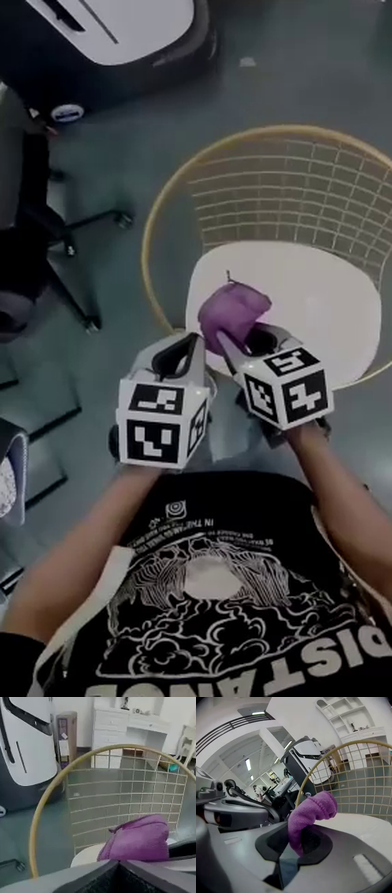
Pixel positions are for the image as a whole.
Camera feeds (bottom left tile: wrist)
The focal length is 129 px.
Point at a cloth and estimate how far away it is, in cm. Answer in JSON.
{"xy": [134, 837], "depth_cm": 15.1}
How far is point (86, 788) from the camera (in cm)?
133.8
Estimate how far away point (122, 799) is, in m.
1.306
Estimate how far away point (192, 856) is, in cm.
10.6
